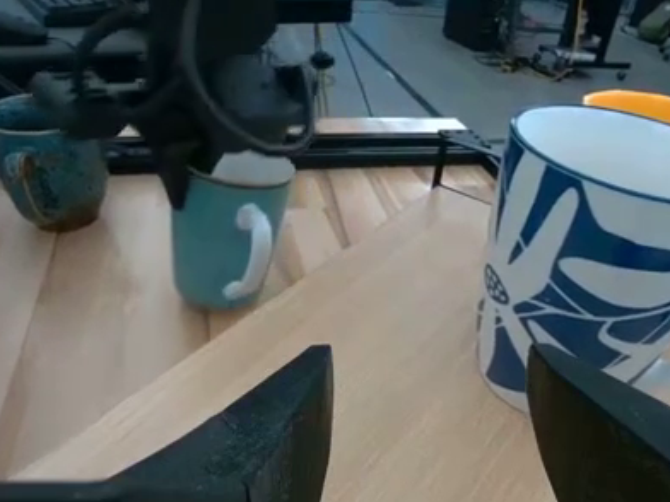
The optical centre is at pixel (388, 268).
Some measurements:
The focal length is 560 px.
Tell me where the green mug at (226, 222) is, measured from the fingertips: x, y, z in millimeters, camera axes x right, y down, z forward.
(-126, -53, 297)
